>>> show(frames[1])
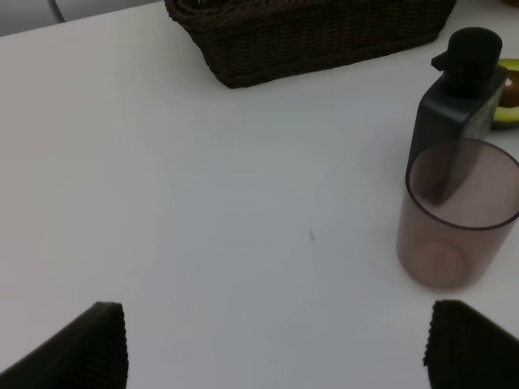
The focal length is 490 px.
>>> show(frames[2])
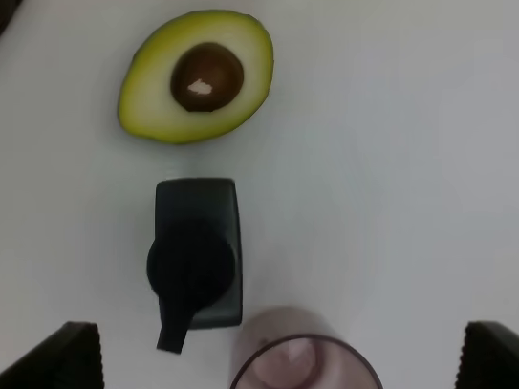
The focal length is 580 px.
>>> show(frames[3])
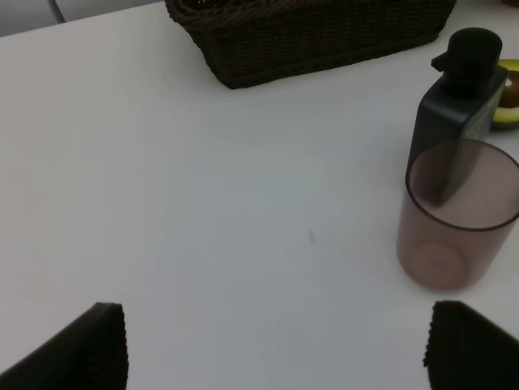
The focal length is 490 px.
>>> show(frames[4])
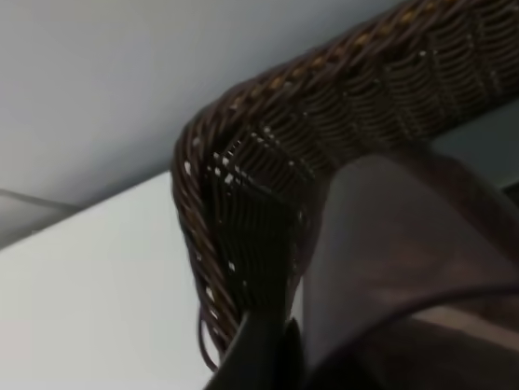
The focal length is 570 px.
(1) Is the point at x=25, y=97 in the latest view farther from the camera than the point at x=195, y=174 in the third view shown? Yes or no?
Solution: No
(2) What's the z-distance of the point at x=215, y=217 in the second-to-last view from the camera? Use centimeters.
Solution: 41.5
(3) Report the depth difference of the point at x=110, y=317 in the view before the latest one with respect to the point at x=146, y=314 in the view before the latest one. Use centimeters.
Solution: -26.7
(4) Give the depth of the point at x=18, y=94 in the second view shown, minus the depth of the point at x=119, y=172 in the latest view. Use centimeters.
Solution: -5.5
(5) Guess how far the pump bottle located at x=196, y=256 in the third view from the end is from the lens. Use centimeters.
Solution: 19.9
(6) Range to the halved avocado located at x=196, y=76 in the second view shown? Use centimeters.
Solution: 29.0
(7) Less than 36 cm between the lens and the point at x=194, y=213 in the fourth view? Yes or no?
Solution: Yes
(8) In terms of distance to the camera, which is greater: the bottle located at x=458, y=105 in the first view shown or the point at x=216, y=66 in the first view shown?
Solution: point at x=216, y=66 in the first view shown
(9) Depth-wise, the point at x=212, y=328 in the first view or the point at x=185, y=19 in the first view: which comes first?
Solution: point at x=212, y=328 in the first view
